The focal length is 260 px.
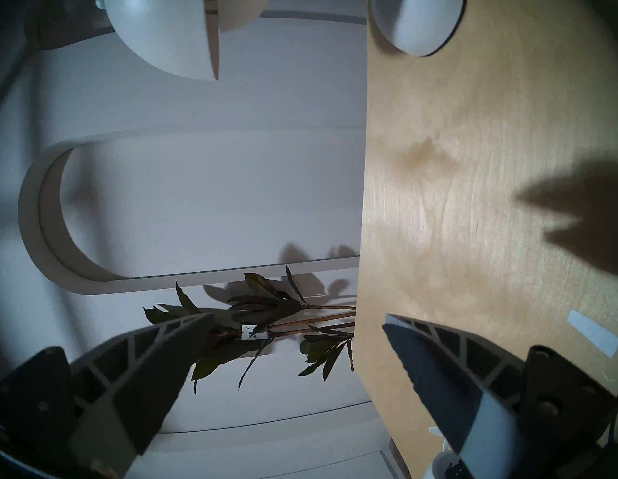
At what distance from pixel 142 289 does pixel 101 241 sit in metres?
0.42

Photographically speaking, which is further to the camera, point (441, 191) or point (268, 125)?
point (268, 125)

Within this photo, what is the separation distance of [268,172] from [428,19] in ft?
4.36

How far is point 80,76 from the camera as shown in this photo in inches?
38.98

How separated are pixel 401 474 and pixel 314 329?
1832 millimetres

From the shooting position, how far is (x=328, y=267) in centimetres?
152.7

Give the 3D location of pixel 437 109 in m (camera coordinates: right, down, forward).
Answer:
(0.132, -0.134, 0.253)

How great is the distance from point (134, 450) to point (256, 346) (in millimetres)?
1384

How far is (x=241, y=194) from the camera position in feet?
4.81

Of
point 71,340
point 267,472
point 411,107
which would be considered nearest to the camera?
point 411,107

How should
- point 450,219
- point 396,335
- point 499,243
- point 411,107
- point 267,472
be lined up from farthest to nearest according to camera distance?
point 267,472, point 411,107, point 450,219, point 499,243, point 396,335

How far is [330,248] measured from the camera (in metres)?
1.67

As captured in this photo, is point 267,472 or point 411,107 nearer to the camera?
point 411,107

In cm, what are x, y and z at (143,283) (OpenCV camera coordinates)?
(-93.3, 24.4, 136.2)

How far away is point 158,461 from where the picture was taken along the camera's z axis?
1.62 metres

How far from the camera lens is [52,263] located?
125.1 centimetres

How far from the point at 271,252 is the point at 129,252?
84.0cm

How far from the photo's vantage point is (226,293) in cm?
137.4

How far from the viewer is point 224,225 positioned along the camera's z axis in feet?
4.87

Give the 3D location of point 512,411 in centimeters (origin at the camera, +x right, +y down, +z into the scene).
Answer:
(4.5, 3.7, 4.6)

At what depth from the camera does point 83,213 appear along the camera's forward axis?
1.30m

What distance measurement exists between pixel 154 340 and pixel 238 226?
1472 mm

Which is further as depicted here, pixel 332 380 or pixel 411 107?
pixel 332 380
